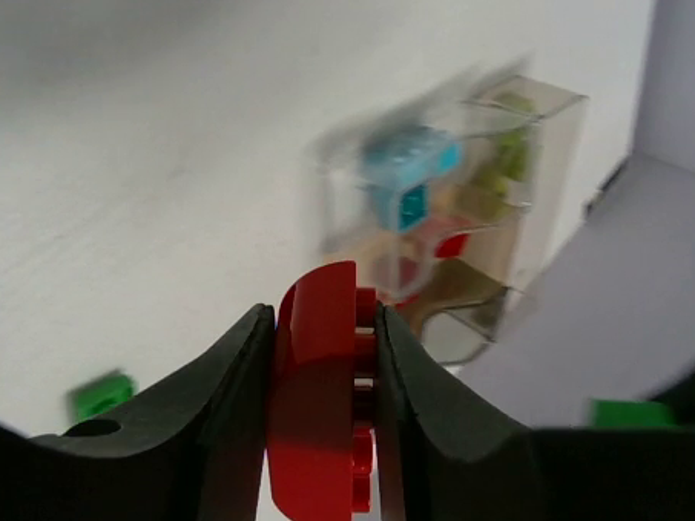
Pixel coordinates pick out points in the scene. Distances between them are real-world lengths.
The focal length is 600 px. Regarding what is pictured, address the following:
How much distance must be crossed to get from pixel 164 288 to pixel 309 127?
125 mm

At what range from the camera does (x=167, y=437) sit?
69mm

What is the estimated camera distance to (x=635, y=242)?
78.5 centimetres

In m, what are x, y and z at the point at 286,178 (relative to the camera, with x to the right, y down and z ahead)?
(-0.037, -0.049, 0.361)

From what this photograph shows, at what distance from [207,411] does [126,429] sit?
0.042 feet

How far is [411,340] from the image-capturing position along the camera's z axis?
4.63 inches

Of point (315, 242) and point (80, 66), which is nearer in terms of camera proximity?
point (80, 66)

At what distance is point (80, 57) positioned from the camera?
0.790 feet

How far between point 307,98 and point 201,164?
2.97 inches

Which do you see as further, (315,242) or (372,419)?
(315,242)

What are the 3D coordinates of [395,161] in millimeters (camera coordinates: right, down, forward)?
(31, -64, 390)

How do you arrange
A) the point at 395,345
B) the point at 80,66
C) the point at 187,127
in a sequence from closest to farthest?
the point at 395,345
the point at 80,66
the point at 187,127

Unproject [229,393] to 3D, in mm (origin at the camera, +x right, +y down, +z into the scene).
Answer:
(-18, 20, 91)

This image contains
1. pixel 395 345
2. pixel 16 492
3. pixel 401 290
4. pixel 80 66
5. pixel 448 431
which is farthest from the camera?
pixel 401 290

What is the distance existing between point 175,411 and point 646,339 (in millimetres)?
733

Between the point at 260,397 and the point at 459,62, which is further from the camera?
the point at 459,62

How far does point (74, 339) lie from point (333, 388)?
8.94 inches

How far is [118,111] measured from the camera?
26.4 centimetres

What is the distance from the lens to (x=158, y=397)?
0.291ft

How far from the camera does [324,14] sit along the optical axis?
32.4cm

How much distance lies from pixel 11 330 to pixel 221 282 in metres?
0.12

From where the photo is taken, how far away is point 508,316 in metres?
0.77

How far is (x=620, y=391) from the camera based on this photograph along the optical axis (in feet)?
2.23
